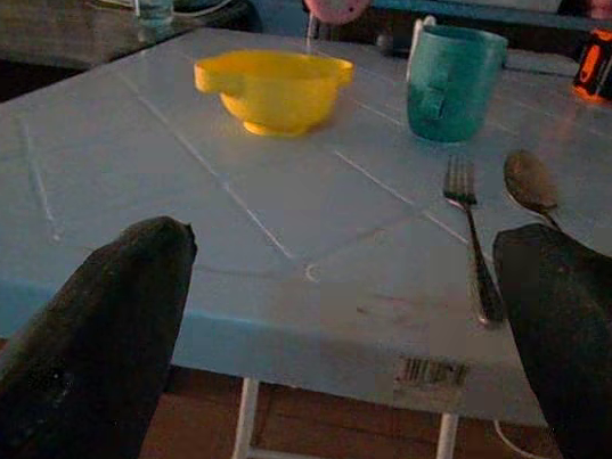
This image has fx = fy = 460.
distance camera the bowl at pixel x=271, y=90
Roughly is fine. About 35 cm
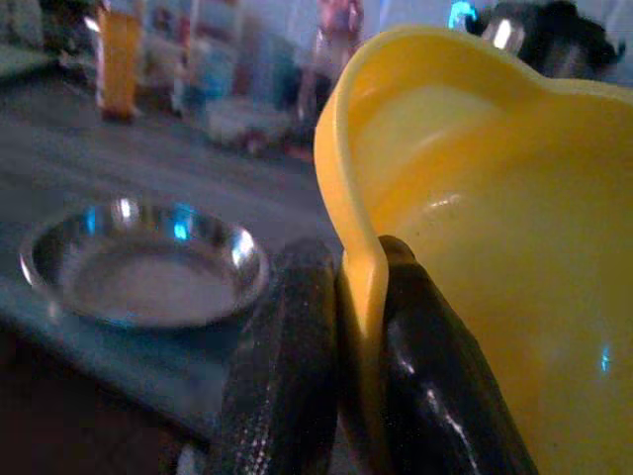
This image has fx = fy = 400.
distance camera the yellow bowl at pixel x=475, y=228
Roughly is fine. About 14 cm
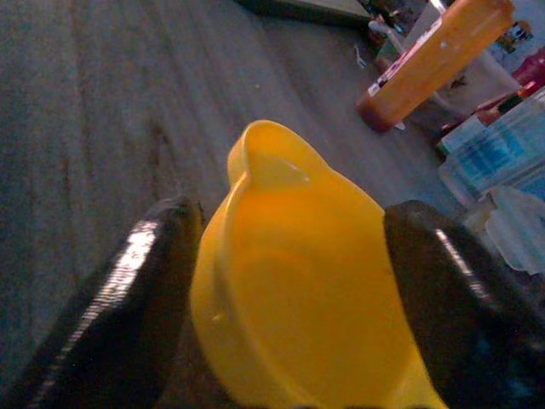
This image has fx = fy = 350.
distance camera point x=19, y=220
Roughly is fine. About 11 cm
